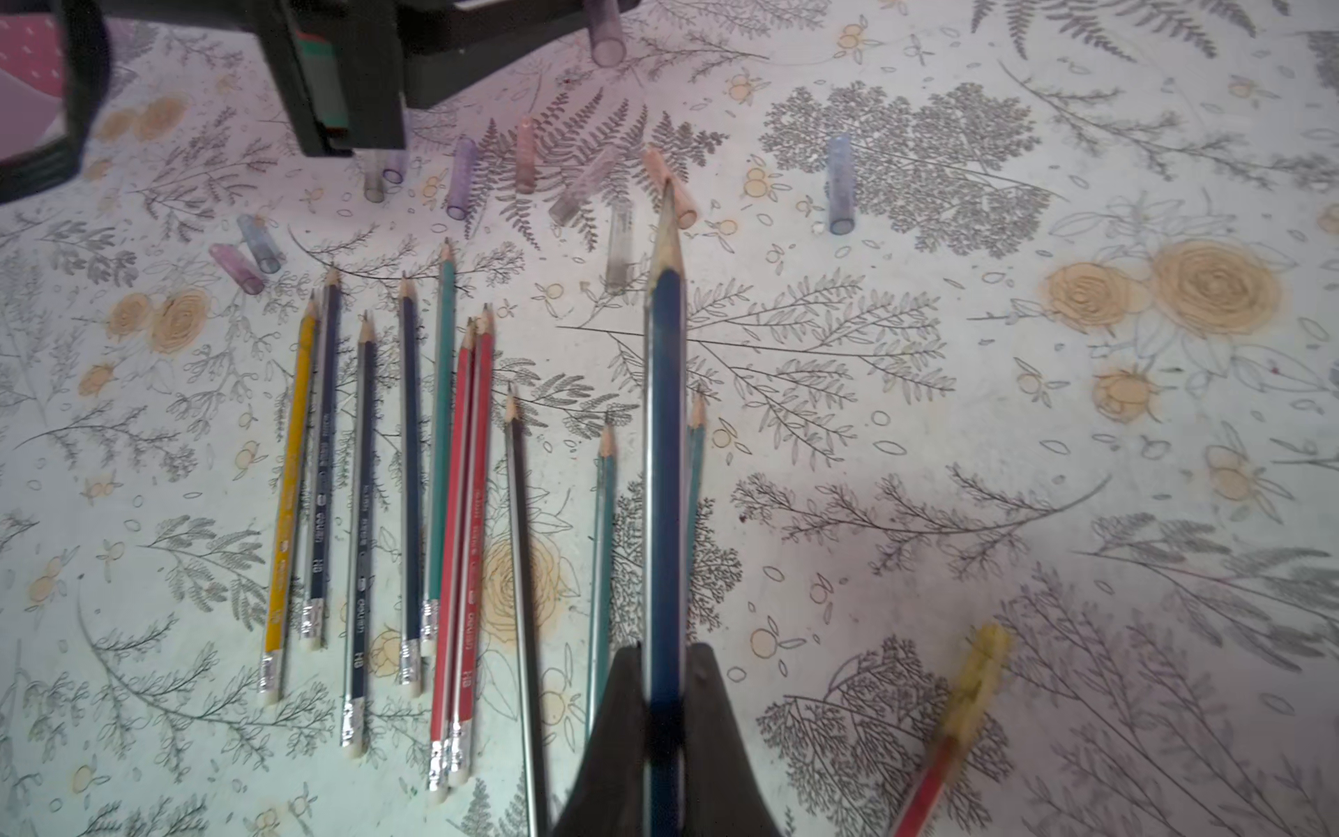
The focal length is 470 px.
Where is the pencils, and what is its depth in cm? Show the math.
Location: (410, 471)
Opposite edges: (410, 692), (411, 282)
Size in pixels = sqrt((411 - 410)^2 + (692 - 282)^2) = 410 px
Physical size ≈ 18.1 cm
Distance = focal length * physical size / size in pixels = 470 * 18.1 / 410 = 20.7 cm
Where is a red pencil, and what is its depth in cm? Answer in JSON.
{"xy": [935, 768], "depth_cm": 14.8}
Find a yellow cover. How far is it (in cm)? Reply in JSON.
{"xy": [982, 669], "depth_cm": 15.3}
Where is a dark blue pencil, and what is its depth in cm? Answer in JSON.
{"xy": [666, 435], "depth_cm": 9.0}
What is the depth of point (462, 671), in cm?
17.7
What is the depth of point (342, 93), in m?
0.13
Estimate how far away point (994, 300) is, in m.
0.19
